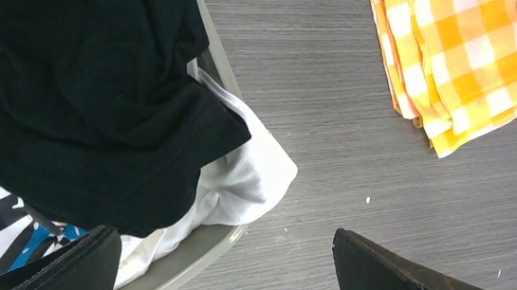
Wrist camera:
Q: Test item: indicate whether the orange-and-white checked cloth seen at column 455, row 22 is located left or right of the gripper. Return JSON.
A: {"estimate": "right"}
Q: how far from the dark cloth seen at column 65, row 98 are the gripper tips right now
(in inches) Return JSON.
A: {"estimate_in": 4.2}
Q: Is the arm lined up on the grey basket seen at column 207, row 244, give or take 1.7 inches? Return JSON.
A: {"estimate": false}
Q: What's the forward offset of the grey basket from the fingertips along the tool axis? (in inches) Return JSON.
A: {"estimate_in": 1.6}
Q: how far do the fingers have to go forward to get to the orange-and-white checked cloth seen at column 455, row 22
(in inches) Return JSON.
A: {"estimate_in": 8.9}
